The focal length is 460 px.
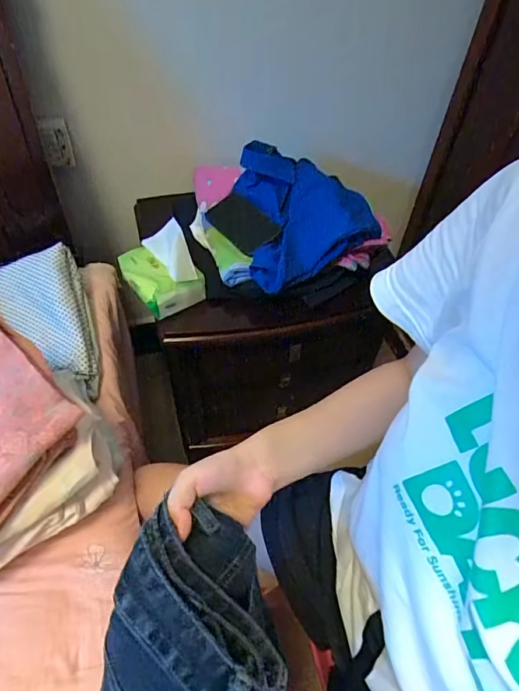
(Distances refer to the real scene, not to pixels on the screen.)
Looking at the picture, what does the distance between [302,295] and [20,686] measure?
64.2cm

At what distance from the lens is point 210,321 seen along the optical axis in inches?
30.83

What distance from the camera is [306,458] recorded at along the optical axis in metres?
0.407

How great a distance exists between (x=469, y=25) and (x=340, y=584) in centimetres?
104.5

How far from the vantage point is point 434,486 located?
0.282 metres

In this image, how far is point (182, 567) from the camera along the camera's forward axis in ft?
1.095

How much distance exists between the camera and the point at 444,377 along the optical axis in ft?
0.938

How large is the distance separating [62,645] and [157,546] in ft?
1.019

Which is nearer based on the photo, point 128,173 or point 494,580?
point 494,580

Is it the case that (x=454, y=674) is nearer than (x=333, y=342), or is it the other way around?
(x=454, y=674)

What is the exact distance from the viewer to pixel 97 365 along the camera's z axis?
2.367 feet

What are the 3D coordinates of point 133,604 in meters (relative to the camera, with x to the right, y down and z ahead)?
(-0.087, 0.178, 0.316)

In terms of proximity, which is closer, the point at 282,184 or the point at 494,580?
the point at 494,580

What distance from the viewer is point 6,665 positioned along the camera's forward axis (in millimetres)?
502

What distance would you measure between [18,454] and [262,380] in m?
0.508

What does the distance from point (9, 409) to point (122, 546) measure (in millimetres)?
235

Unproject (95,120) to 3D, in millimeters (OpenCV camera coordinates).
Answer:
(-272, -375, 768)

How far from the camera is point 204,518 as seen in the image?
1.185 ft

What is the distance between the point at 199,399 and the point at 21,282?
37.7 cm

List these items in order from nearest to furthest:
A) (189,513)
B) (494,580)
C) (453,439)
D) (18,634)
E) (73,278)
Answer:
(494,580) < (453,439) < (189,513) < (18,634) < (73,278)

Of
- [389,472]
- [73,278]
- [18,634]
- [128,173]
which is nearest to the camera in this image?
[389,472]

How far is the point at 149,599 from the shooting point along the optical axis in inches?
12.36

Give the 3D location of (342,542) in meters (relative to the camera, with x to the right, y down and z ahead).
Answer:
(0.091, 0.217, 0.507)
